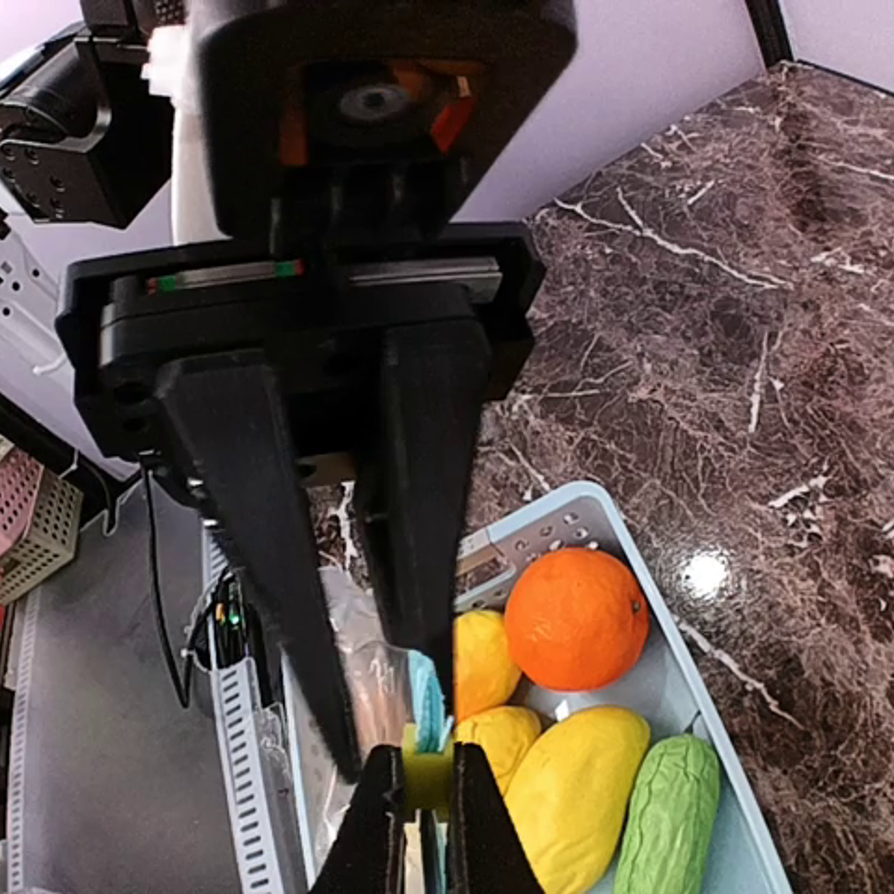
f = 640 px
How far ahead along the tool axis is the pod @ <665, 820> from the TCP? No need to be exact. ~3 in
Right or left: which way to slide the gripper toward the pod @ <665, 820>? Right
